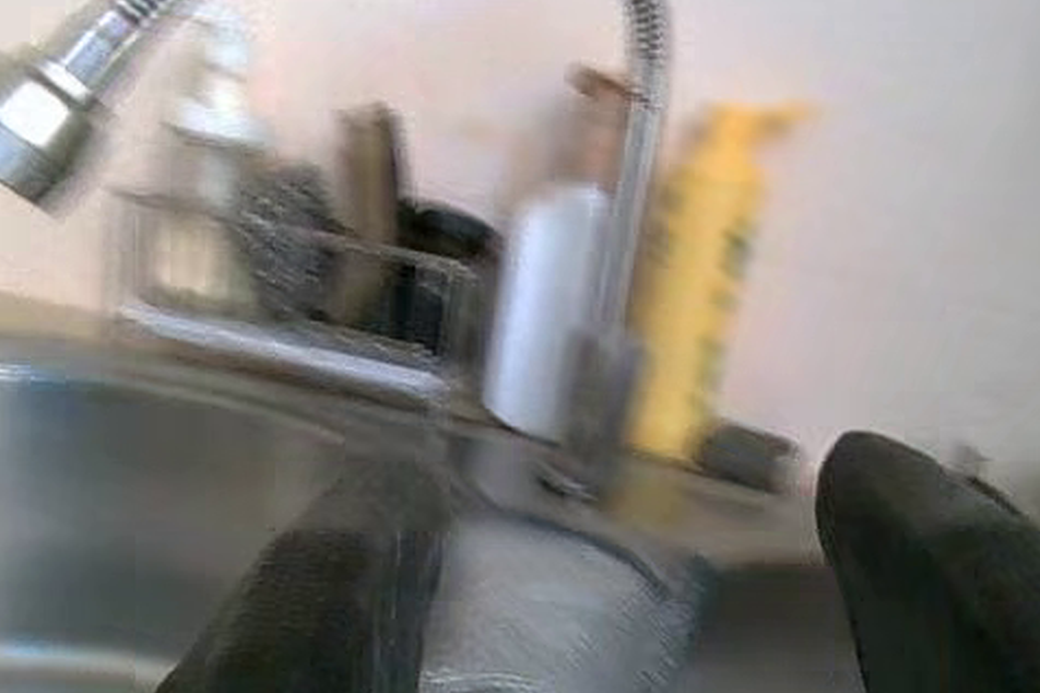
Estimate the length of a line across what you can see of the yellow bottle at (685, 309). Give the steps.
Actual size ≈ 19.6 cm
Endpoints: (643, 449), (746, 108)
Size in the image = √((746 − 643)² + (449 − 108)²) = 356 px
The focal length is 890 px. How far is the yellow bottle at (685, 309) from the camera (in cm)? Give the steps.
Distance from the camera = focal length × actual size ÷ size in the image = 890 × 19.6 ÷ 356 = 49.0 cm
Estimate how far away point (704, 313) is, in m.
0.461
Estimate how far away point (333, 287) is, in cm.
48.0
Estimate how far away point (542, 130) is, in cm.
51.7
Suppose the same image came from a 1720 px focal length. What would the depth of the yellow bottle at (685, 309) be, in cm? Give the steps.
Distance from the camera = focal length × actual size ÷ size in the image = 1720 × 19.6 ÷ 356 = 94.7 cm
